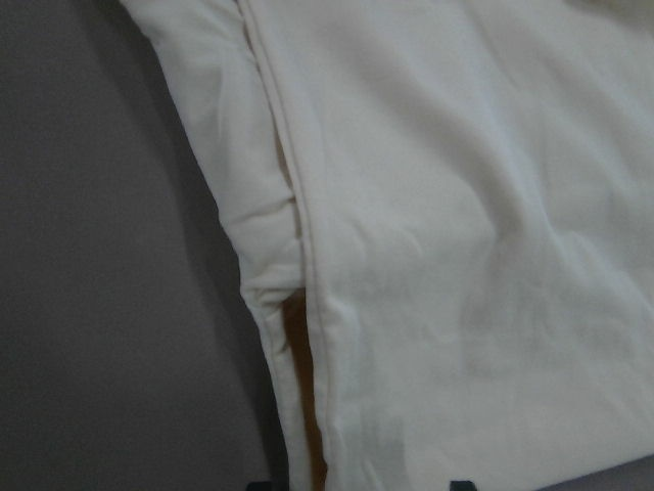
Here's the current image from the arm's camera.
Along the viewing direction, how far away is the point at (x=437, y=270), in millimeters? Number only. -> 163
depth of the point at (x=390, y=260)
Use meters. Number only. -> 0.151
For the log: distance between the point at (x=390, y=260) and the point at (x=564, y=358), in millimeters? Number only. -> 89
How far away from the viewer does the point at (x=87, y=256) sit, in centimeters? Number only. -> 15.1
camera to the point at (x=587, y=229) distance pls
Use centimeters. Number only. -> 18.9
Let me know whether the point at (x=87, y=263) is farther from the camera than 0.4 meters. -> No.
